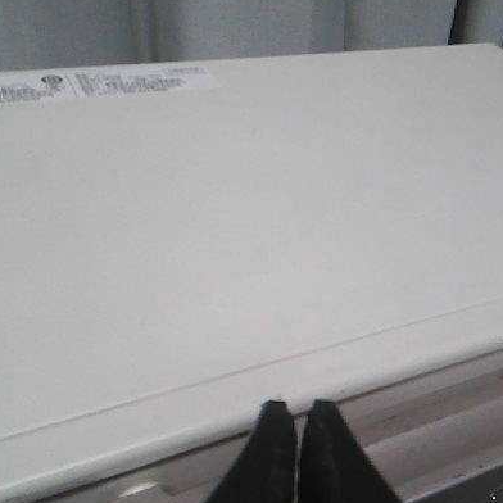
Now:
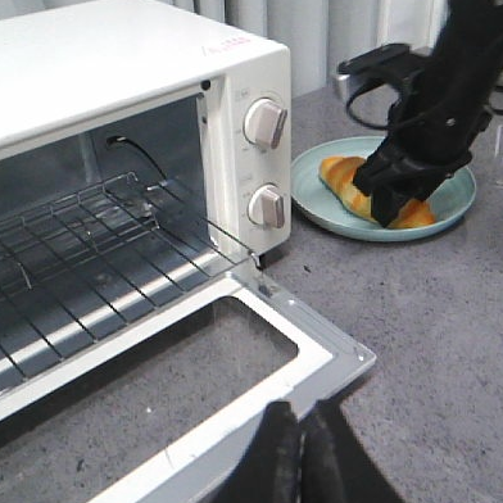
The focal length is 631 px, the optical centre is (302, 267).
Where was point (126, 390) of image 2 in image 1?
out of view
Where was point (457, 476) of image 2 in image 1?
out of view
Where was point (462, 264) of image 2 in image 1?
out of view
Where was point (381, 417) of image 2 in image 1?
out of view
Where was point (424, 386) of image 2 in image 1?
out of view
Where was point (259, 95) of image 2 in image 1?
out of view
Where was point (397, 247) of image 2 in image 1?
out of view
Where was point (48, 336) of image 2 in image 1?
out of view
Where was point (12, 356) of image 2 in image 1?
out of view
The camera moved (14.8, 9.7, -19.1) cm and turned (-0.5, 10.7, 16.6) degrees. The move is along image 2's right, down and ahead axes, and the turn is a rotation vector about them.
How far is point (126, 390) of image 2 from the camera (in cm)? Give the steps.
In image 1: out of view, so can't triangulate
Estimated depth ~ 46.5 cm
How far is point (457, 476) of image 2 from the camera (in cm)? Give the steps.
In image 1: out of view, so can't triangulate
Estimated depth ~ 41.2 cm
